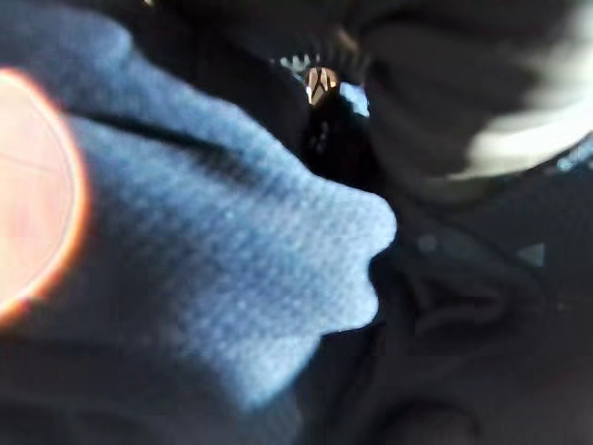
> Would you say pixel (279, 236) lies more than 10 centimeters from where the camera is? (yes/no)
No.
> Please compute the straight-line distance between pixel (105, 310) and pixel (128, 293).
Approximately 0.5 centimeters.
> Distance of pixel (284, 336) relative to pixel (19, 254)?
Approximately 5.4 centimeters.
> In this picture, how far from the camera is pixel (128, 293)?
Approximately 6.0 centimeters.
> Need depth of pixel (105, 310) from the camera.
Approximately 5.9 centimeters.
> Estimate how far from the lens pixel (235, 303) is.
Approximately 6.3 centimeters.
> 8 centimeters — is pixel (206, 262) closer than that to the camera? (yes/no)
Yes.
